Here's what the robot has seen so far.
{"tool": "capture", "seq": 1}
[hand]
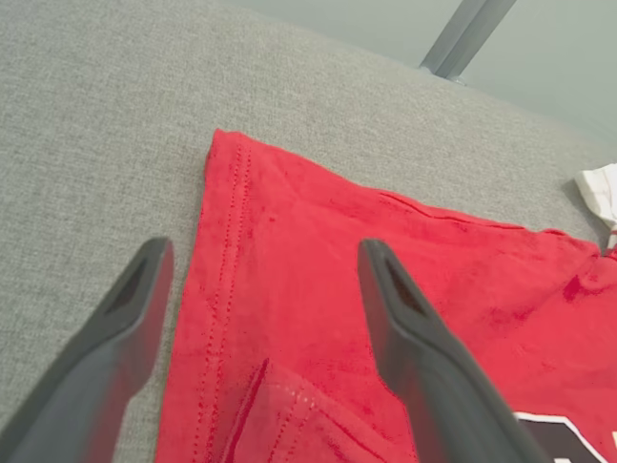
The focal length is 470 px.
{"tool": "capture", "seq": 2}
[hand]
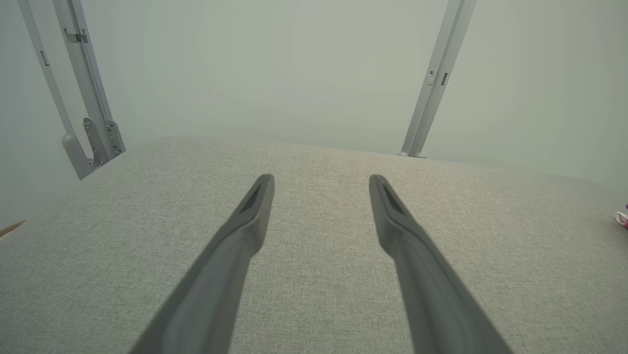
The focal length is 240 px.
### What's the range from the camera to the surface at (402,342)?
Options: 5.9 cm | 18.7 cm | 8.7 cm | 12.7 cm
18.7 cm

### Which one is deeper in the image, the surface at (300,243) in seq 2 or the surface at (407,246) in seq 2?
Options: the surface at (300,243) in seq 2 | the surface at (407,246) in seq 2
the surface at (300,243) in seq 2

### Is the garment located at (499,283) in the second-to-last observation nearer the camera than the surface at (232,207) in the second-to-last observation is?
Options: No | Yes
No

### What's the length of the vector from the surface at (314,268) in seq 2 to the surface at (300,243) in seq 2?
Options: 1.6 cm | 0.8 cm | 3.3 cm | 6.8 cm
3.3 cm

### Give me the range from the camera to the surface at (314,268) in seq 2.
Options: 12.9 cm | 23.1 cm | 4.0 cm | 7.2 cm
23.1 cm

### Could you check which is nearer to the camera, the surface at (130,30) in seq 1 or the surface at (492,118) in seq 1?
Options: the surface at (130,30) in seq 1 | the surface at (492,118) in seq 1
the surface at (130,30) in seq 1

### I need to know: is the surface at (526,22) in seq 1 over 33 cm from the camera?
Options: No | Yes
Yes

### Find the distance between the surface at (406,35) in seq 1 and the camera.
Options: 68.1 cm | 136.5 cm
68.1 cm

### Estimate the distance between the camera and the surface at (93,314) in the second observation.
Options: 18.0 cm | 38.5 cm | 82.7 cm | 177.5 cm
18.0 cm

